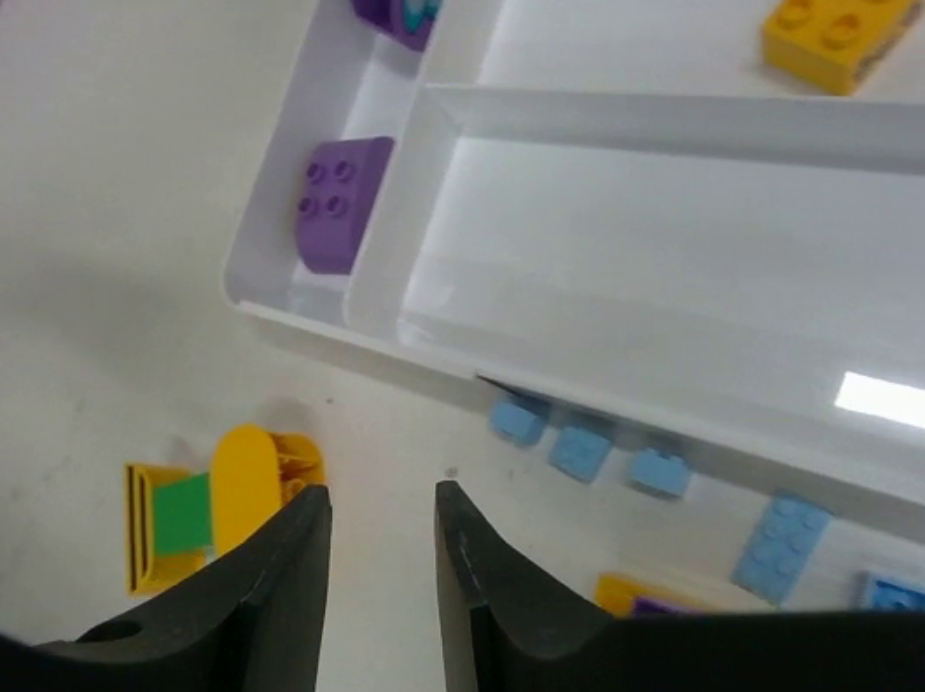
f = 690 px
the green brick near (182, 504) forward distance from tips along the gripper's pointing direction: 0.08 meters
approach-axis distance from fingertips to the purple brick near (345, 172): 0.18 meters
range to the yellow brick near (831, 32) from gripper tips: 0.19 meters
left/right shift for the green brick near (182, 504): left 0.09 meters
required lateral move for the purple brick near (345, 172): left
